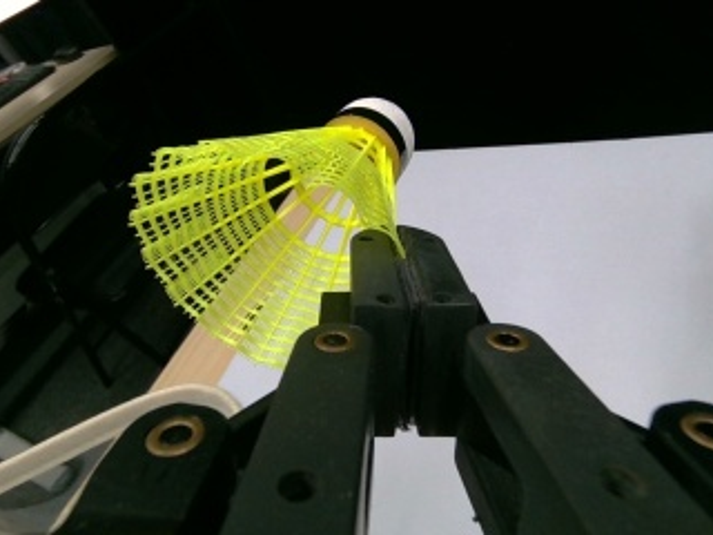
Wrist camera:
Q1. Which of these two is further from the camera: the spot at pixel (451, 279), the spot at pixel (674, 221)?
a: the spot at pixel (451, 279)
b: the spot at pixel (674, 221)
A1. b

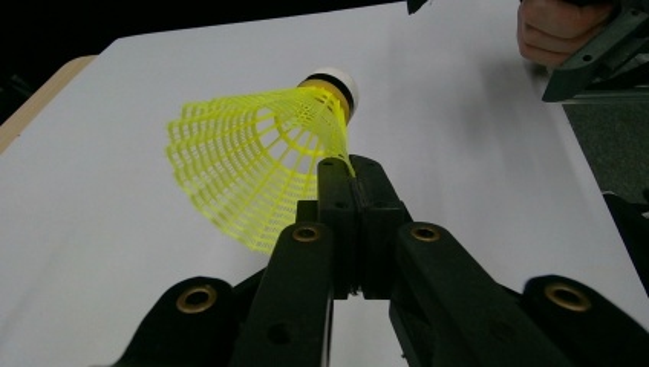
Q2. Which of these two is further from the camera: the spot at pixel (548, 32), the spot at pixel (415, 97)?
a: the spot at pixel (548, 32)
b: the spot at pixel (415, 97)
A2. b

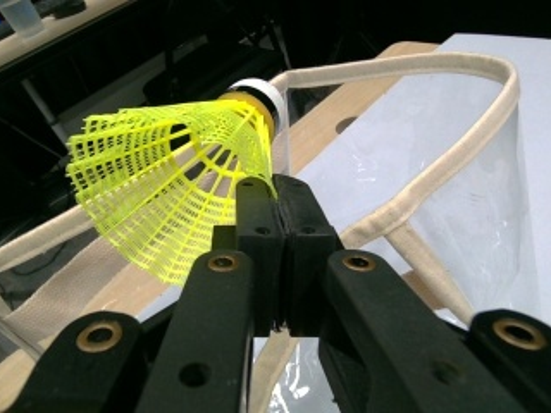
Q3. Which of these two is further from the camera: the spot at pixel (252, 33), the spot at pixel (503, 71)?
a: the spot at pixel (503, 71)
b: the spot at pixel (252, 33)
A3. b

